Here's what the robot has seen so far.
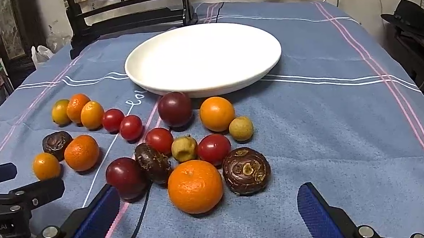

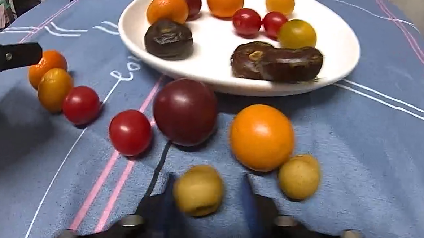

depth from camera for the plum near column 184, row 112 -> ~4.8 in
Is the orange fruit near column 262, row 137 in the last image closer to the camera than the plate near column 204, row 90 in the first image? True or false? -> True
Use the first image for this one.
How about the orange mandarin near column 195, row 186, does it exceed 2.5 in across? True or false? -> False
